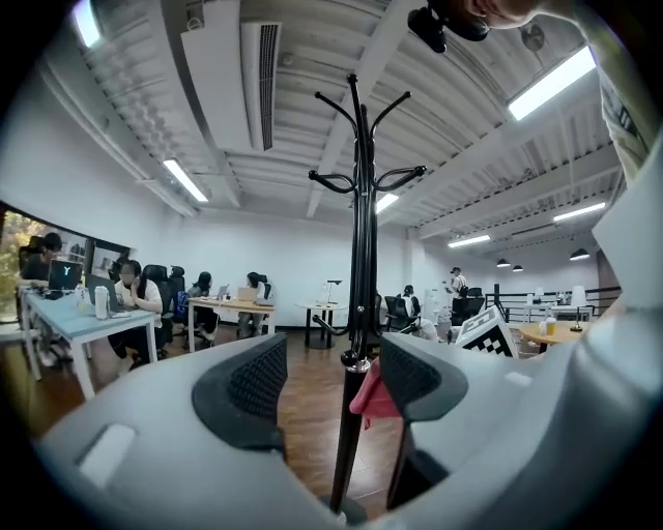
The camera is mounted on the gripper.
What margin of depth does the spot at pixel (309, 288) have over the spot at pixel (336, 342)? Give it in feet. Answer: By about 2.2ft.
Which of these is closer to the viewer: the pole located at (358, 310) or the spot at pixel (421, 214)? Answer: The nearer one is the pole located at (358, 310).
Could you estimate how far the spot at pixel (473, 196) is from the camera? Give it in feet. Answer: I'd say 8.0ft.
What distance separates the spot at pixel (253, 296) from the camera? Give it in feet. Answer: Somewhere near 7.1ft.
If I'm looking through this camera, how far away is the spot at pixel (248, 263)? Give it in feet. Answer: Depth: 10.3ft.
